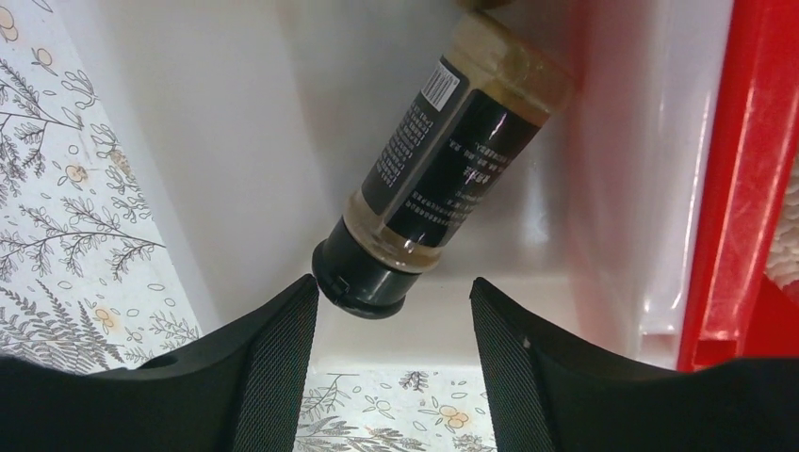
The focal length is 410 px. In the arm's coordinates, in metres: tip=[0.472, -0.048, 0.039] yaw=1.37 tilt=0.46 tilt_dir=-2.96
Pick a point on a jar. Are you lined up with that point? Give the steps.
Jar: at (495, 89)
Going straight down, the gripper lands at: (395, 281)
Gap right in the picture: about 0.029 m
Gap up in the picture: about 0.069 m
Picture right, in the arm's axes = (cos(yaw), sin(yaw)) = (cos(1.37), sin(1.37)) = (0.199, 0.980)
Picture up, in the arm's axes = (-sin(yaw), cos(yaw)) = (-0.980, 0.199)
Move = gap right * picture right + gap up * picture up = 0.029 * (0.199, 0.980) + 0.069 * (-0.980, 0.199) = (-0.062, 0.042) m
Goal = tip + move = (0.472, -0.048) + (-0.062, 0.042) = (0.410, -0.006) m
Length of the move = sqrt((-0.062)^2 + 0.042^2) = 0.075 m
Lined up (within 0.02 m)? 0.075 >= 0.02, so no
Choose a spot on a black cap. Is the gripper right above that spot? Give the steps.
Black cap: at (362, 284)
Going straight down, the gripper lands at: (395, 281)
Gap right in the picture: about -0.009 m
Gap up in the picture: about 0.007 m
Picture right, in the arm's axes = (cos(yaw), sin(yaw)) = (cos(1.37), sin(1.37)) = (0.199, 0.980)
Picture up, in the arm's axes = (-sin(yaw), cos(yaw)) = (-0.980, 0.199)
Move = gap right * picture right + gap up * picture up = -0.009 * (0.199, 0.980) + 0.007 * (-0.980, 0.199) = (-0.009, -0.007) m
Goal = tip + move = (0.472, -0.048) + (-0.009, -0.007) = (0.463, -0.055) m
Length of the move = sqrt((-0.009)^2 + (-0.007)^2) = 0.011 m
Lined up (within 0.02 m)? 0.011 < 0.02, so yes
